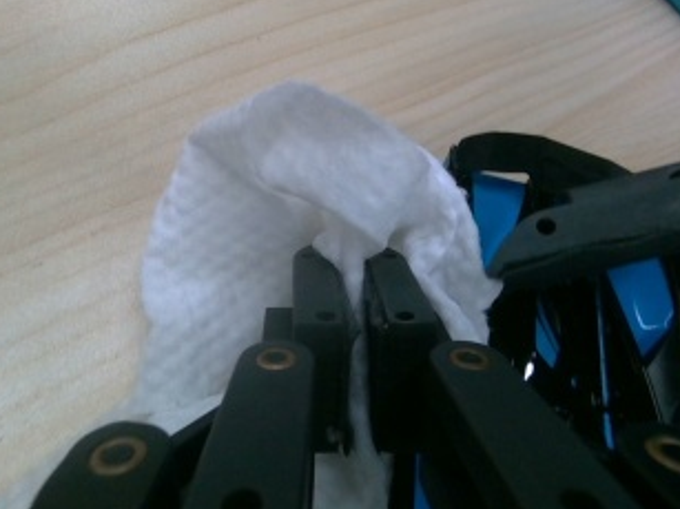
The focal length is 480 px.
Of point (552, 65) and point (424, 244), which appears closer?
point (424, 244)

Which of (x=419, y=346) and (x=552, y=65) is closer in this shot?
(x=419, y=346)

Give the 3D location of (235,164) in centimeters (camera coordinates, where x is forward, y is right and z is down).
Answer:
(9.3, -2.0, -1.8)

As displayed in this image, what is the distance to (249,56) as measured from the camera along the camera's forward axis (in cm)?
13.4

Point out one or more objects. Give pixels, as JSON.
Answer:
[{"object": "white wipe", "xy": [271, 198]}]

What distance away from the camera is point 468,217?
0.09 meters

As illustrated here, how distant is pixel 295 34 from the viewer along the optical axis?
143 mm

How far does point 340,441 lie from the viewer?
7.8 cm

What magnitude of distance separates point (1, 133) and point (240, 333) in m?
0.07

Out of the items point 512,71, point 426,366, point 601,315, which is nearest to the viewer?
point 426,366

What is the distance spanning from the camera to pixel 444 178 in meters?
0.09

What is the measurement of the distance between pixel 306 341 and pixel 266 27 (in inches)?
4.17

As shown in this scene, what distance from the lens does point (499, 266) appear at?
0.08m

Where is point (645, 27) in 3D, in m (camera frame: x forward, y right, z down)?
(0.213, 0.128, -0.096)

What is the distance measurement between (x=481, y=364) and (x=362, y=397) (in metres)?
0.02

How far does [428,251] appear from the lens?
9.2 cm

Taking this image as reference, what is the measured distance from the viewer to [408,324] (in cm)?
7.1

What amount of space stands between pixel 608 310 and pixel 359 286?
47 millimetres
